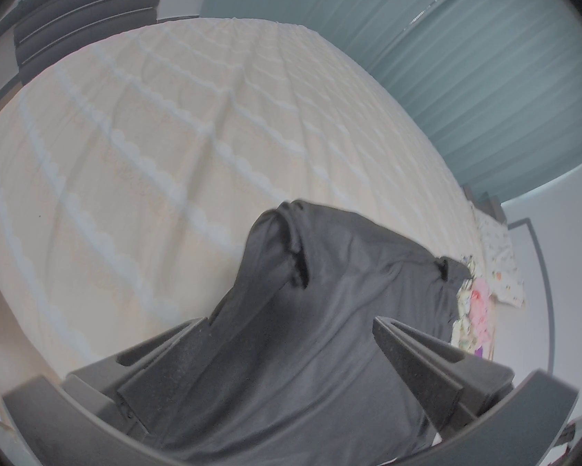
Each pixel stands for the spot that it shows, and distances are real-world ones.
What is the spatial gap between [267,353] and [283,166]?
198 millimetres

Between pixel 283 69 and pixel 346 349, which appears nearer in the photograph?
pixel 346 349

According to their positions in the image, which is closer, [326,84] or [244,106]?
[244,106]

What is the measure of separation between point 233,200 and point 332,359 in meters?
0.191

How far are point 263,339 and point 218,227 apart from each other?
107mm

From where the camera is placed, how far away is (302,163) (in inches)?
8.84

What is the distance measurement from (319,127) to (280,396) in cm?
36.6

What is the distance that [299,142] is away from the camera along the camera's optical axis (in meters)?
0.237

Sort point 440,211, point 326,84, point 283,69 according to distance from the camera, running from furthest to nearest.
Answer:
point 440,211 → point 326,84 → point 283,69

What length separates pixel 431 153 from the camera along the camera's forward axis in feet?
2.404

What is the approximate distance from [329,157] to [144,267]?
0.878 ft

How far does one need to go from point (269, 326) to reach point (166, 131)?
0.224m

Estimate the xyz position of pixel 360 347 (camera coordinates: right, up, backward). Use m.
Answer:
(0.081, -0.134, -0.179)

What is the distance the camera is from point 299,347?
0.486 ft

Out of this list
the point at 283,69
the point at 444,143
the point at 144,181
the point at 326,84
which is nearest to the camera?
the point at 144,181

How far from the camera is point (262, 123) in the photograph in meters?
0.218

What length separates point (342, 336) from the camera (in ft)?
0.567

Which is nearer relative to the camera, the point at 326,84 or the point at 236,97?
the point at 236,97

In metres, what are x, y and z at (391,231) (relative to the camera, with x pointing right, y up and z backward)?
(0.164, 0.002, -0.270)

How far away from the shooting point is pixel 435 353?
0.155 ft

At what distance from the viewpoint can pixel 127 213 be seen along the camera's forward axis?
0.119 m

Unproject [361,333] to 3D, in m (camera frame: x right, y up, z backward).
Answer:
(0.083, -0.118, -0.185)

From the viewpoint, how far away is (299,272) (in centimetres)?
17.1
